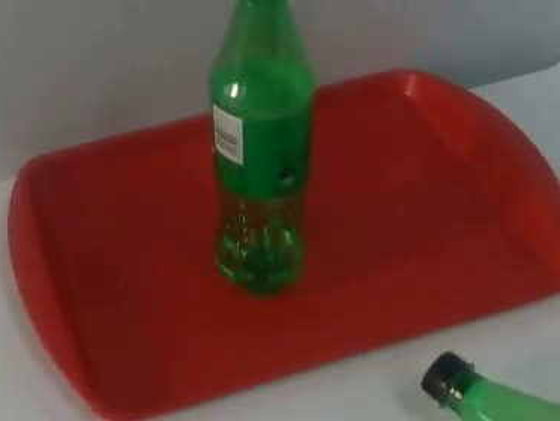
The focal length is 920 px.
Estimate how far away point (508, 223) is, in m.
0.665
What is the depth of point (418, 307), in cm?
61.1
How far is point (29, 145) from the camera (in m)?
0.696
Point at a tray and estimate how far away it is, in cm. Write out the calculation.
Location: (442, 224)
Opposite edges: (25, 305), (545, 161)
Size in the image = sqrt((545 - 25)^2 + (305 - 161)^2) = 540 px
Actual size: about 38.3 cm
Distance = focal length * actual size / size in the image = 920 * 38.3 / 540 = 65.3 cm
